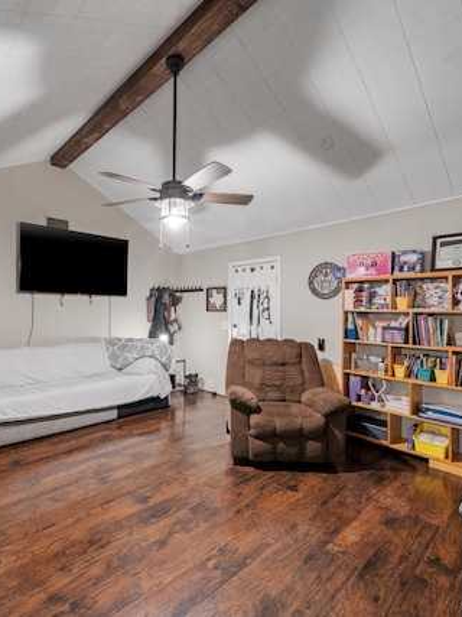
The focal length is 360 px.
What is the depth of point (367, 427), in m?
3.512
